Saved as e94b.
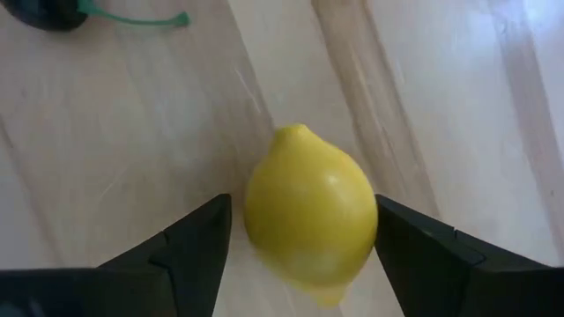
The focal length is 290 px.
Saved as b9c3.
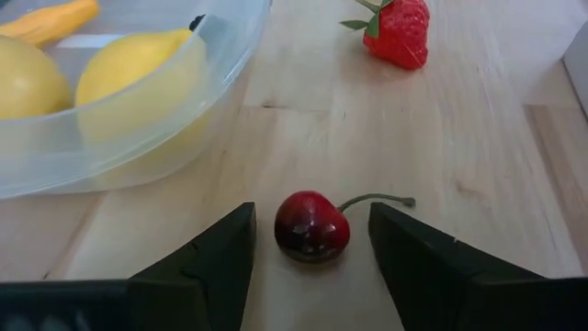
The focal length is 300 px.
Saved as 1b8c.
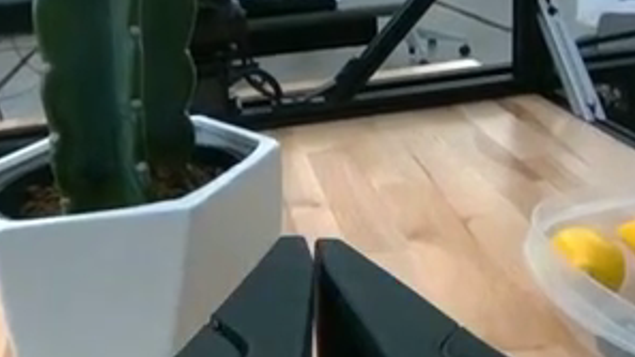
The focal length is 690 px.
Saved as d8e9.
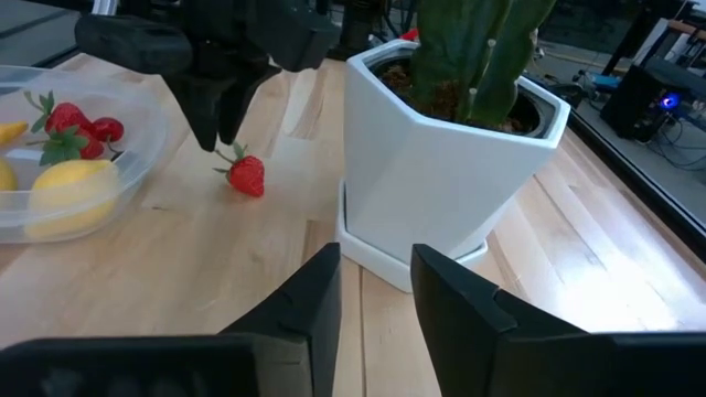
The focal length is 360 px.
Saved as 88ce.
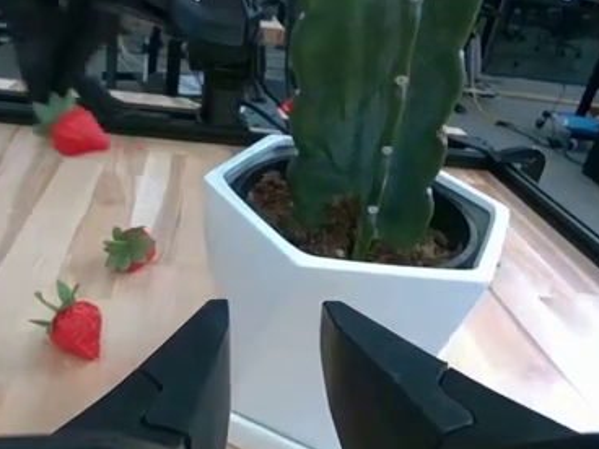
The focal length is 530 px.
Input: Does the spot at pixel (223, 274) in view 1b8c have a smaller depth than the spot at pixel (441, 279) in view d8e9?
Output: no
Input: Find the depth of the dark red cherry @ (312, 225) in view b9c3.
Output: 3.7 inches
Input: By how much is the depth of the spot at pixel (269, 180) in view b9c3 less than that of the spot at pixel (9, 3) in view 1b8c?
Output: 40.6 inches
